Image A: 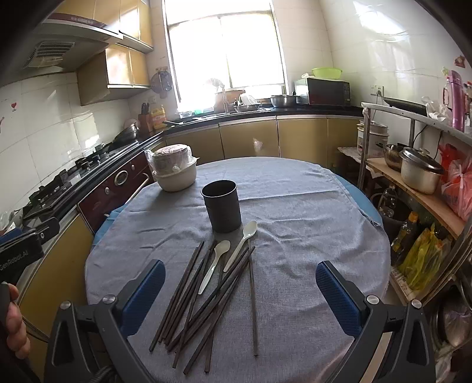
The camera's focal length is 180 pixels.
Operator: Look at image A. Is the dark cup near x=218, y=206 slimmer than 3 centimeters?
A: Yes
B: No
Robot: B
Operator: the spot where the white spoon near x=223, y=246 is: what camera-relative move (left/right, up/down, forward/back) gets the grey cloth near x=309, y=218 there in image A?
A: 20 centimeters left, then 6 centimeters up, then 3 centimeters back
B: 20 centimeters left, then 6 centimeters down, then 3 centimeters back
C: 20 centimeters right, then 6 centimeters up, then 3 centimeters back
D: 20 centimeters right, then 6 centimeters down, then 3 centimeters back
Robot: B
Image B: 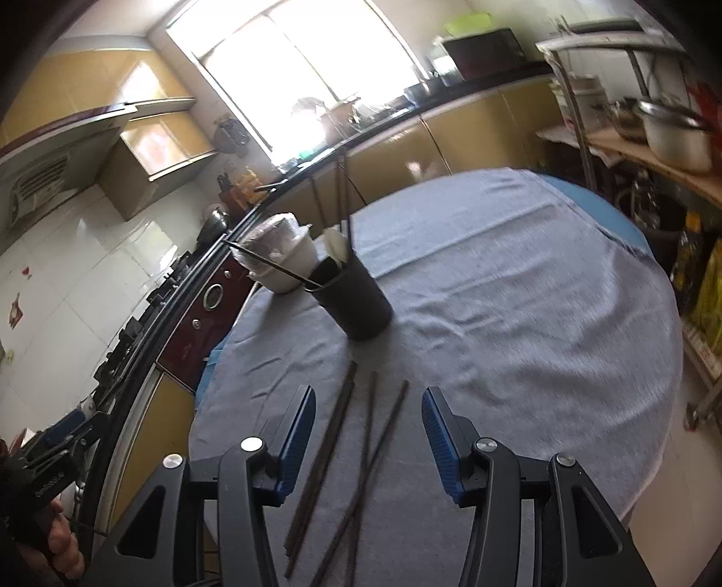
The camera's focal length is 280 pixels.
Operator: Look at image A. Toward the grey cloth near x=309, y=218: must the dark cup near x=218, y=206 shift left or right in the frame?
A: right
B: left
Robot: A
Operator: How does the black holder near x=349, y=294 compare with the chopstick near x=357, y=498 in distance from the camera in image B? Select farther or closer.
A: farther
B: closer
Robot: A
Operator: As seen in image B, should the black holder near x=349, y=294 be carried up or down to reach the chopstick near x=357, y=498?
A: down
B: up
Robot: A
